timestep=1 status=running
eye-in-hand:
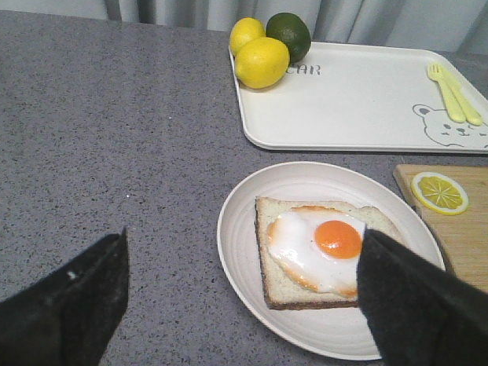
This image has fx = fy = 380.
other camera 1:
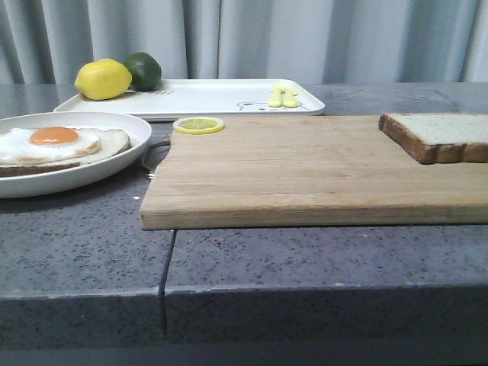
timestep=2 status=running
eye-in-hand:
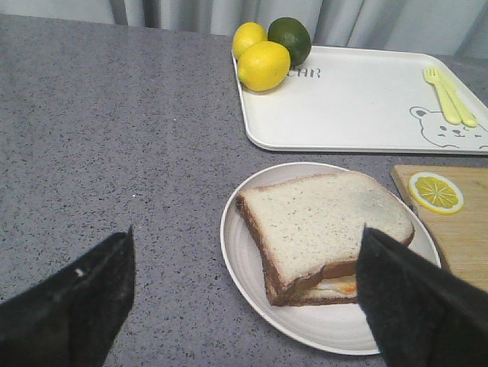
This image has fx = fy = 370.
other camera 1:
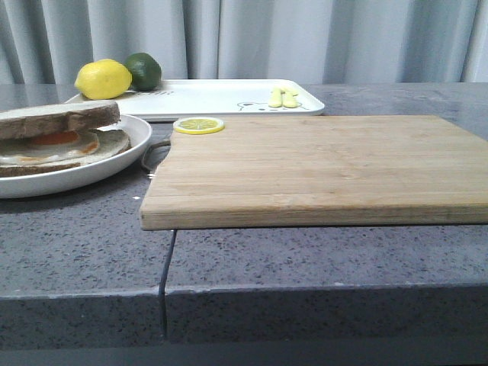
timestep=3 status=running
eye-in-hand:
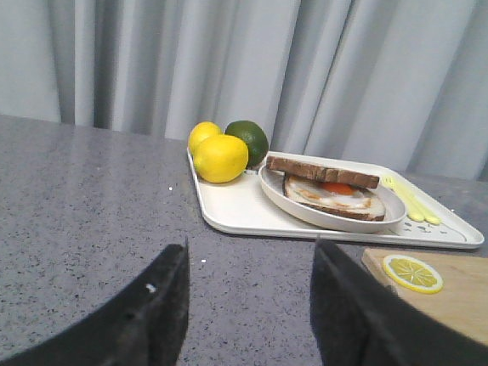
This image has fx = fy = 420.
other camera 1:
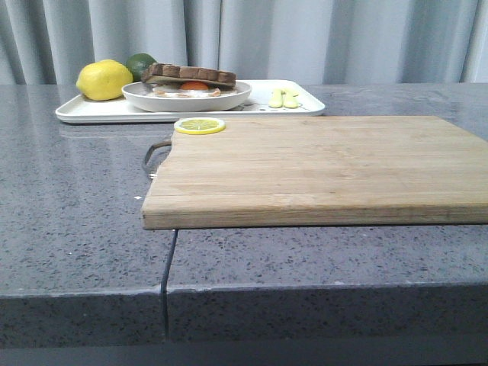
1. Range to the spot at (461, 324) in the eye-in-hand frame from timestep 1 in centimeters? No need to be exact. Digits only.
7
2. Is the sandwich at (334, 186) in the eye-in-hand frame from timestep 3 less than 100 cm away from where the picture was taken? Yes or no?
yes
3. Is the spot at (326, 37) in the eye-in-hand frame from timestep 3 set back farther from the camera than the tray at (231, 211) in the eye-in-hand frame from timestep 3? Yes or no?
yes
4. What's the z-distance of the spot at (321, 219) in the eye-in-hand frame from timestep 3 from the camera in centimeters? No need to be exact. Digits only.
47
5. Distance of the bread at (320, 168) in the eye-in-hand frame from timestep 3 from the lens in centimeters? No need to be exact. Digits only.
49
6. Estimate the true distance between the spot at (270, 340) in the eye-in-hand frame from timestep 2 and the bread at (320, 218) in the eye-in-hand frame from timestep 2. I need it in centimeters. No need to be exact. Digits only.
11
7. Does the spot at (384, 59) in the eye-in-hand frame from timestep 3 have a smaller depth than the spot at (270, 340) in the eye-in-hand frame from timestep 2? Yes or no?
no
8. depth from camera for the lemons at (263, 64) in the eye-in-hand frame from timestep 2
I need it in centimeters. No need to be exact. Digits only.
50
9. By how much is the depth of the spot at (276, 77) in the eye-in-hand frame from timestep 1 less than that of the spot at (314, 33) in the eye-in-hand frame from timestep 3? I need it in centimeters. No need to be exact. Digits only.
18
